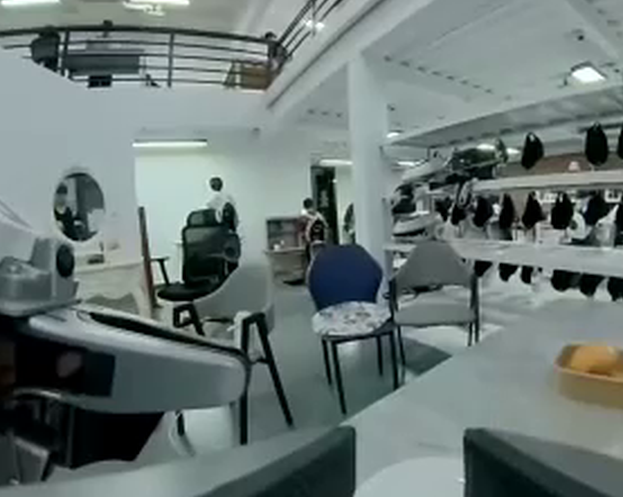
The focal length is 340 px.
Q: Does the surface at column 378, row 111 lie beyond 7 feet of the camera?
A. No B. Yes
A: B. Yes
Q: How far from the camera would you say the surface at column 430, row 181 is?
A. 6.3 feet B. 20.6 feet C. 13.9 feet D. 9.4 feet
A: A. 6.3 feet
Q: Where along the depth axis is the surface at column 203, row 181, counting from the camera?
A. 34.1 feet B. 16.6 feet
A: B. 16.6 feet
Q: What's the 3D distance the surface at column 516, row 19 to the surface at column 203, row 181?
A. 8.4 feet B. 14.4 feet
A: B. 14.4 feet
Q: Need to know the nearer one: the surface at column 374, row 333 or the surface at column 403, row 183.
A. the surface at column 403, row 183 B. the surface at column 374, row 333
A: B. the surface at column 374, row 333
